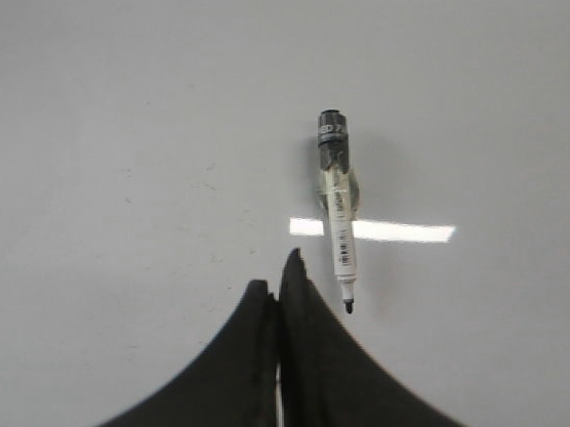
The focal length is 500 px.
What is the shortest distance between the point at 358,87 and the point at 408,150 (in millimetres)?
59

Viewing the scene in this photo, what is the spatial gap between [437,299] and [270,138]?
0.540 feet

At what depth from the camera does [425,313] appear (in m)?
0.36

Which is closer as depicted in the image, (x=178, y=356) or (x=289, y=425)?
(x=289, y=425)

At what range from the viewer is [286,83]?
364 mm

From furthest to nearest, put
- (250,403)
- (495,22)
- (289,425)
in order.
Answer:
1. (495,22)
2. (289,425)
3. (250,403)

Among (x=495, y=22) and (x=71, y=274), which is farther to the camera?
(x=495, y=22)

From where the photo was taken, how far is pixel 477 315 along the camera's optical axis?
35.9cm

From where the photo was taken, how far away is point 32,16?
1.167 ft

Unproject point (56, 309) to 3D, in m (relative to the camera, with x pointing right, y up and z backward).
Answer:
(-0.155, -0.065, -0.345)

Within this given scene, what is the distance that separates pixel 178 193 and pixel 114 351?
11.6 centimetres

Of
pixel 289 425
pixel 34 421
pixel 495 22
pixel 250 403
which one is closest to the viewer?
pixel 250 403

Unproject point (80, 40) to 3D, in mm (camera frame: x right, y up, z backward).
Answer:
(-146, 123, -357)

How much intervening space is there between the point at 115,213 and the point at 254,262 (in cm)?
10.3

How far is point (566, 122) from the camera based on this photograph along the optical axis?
0.37 metres

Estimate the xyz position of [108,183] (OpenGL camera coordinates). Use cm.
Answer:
(-12.4, 2.1, -35.2)

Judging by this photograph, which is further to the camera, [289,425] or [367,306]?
[367,306]

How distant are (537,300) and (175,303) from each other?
0.26 metres

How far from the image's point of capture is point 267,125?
0.36 meters

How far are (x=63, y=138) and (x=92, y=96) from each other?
0.04 m

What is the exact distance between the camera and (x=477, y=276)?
0.36 meters

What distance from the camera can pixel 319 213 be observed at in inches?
14.12

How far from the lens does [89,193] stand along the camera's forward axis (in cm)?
35.1
